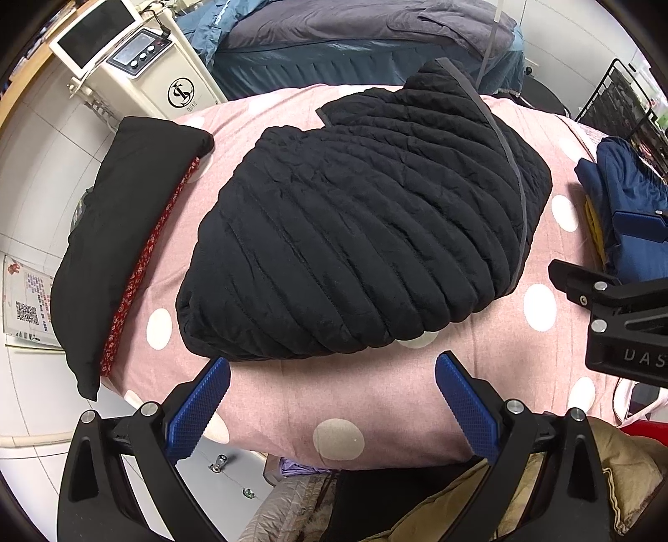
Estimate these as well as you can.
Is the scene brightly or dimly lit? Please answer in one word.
Brightly
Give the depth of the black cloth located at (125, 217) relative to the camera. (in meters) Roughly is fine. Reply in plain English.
Roughly 0.34 m from the viewpoint.
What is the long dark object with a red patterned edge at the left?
A pillow
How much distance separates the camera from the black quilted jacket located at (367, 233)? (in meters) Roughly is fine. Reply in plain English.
0.19 m from the camera.
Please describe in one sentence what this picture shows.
A wide-angle view shows a black quilted garment and a dark pillow lying on a pink surface with white dots, with black gripper fingers bearing blue pads in the foreground and another bed behind.
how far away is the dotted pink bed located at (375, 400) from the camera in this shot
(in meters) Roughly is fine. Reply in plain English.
The depth is 0.31 m.
